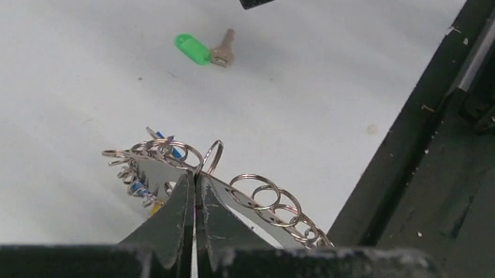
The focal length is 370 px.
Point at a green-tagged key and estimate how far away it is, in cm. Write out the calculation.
Pixel: (188, 45)
Edge pixels: (178, 36), (210, 61)
Apparent span = √((210 − 178)² + (61 − 36)²) = 41 px
True span ≈ 4.8 cm
Depth = focal length × true span / apparent span = 370 × 4.8 / 41 = 43.3 cm
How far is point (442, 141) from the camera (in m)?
0.391
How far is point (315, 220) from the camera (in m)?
0.352
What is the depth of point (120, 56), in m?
0.406
